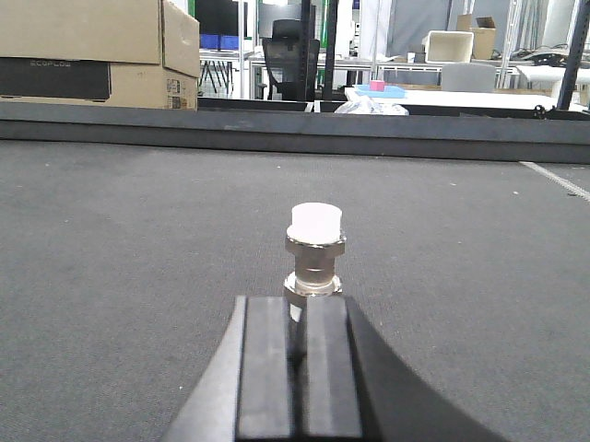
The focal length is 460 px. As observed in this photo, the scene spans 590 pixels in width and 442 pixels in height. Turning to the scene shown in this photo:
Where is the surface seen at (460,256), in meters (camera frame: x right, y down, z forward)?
(0.189, 0.058, 0.522)

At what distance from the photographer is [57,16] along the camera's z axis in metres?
0.866

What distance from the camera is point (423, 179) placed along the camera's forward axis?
0.790m

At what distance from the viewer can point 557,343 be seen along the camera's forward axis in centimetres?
37.8

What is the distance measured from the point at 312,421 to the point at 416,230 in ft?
1.757

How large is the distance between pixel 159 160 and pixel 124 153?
8.3 centimetres

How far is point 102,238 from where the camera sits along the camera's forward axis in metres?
0.541

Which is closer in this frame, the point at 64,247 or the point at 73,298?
the point at 73,298

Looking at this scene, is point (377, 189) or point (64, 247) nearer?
point (64, 247)

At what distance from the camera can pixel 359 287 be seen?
45.2 centimetres

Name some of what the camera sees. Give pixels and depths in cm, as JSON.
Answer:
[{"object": "dark grey woven conveyor belt", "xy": [130, 239], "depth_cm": 53.8}, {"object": "hexagonal collar", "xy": [315, 249], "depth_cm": 34.3}]

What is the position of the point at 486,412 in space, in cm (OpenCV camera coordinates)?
(12.9, 13.9, 30.9)

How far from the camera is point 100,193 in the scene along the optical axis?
2.207 ft

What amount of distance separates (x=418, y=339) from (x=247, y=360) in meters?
0.320

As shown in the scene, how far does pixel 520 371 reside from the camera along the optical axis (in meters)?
0.346

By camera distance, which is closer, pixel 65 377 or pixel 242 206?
pixel 65 377

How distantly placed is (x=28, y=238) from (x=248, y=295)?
0.286 metres

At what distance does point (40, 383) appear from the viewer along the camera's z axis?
324 millimetres
